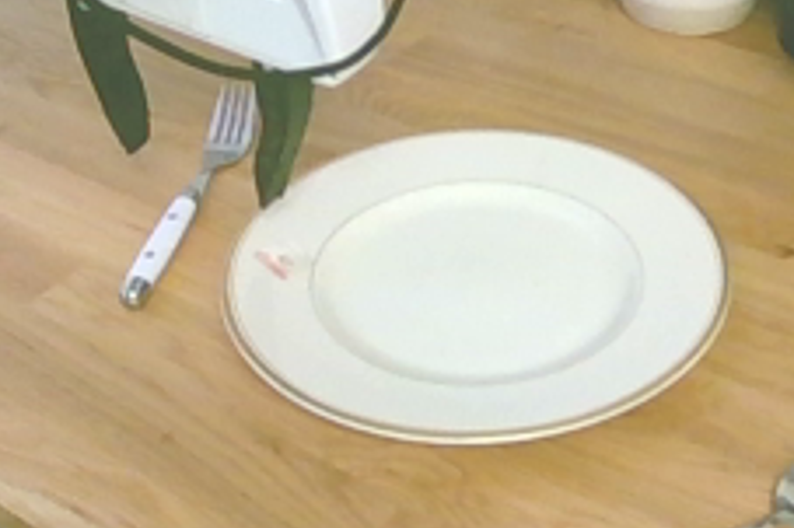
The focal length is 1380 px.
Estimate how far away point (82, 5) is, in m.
0.672
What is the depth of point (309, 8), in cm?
58.7
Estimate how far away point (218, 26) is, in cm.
62.4
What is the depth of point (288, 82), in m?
0.643
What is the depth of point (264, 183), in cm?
68.8
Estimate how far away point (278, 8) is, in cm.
60.0
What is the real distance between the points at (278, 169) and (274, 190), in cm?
1.4
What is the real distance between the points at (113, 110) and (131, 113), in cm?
0.9
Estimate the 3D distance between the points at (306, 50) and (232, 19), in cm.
3.9
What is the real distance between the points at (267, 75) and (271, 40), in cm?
2.9
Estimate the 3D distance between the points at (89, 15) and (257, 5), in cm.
11.7
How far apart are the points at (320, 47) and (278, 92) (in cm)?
5.1
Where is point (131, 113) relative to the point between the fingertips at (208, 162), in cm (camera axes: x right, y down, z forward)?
-3.8, -2.5, -0.6
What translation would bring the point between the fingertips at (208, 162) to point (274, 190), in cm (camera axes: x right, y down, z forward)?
3.9, 1.6, -2.6
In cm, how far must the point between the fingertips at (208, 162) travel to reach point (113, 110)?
5.4
